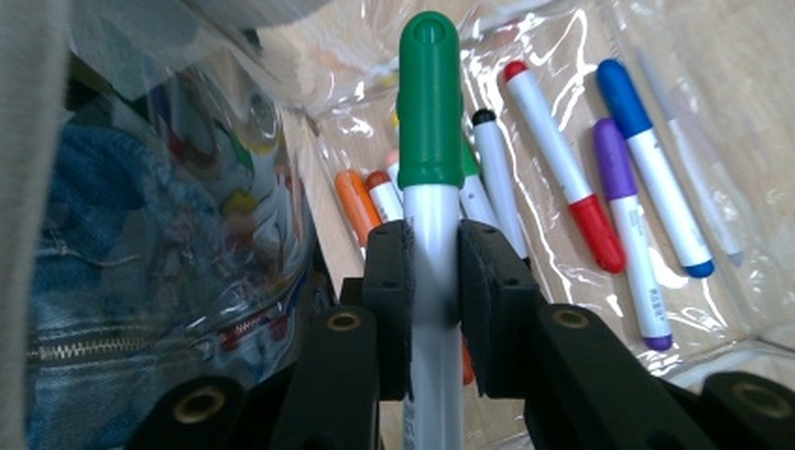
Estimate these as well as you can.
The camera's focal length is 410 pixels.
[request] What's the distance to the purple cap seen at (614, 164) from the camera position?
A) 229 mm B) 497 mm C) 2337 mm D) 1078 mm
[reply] A)
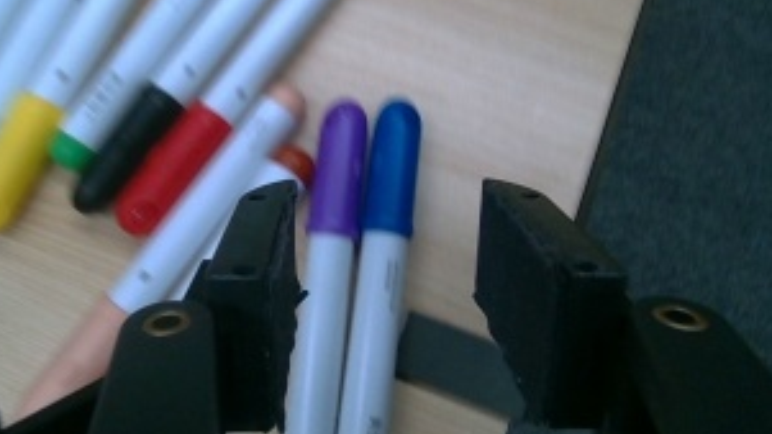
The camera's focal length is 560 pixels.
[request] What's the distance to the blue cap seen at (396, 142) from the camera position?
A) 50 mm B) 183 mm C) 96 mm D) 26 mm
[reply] B)
